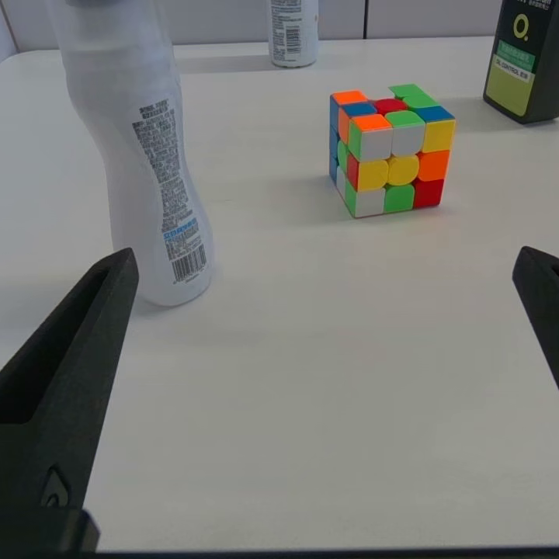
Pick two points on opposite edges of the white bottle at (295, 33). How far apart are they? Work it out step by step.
Real size ≈ 4.9 cm
Edge pixels: (269, 33), (317, 33)
Size in pixels = 317 − 269 = 48 px
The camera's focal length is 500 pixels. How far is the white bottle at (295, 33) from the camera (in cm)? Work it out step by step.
Depth = focal length × real size / size in pixels = 500 × 4.9 / 48 = 51.0 cm
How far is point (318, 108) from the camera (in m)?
0.432
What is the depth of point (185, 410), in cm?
20.4
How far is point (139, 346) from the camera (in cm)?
23.2
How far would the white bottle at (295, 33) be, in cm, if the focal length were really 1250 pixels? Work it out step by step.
Depth = focal length × real size / size in pixels = 1250 × 4.9 / 48 = 127.6 cm
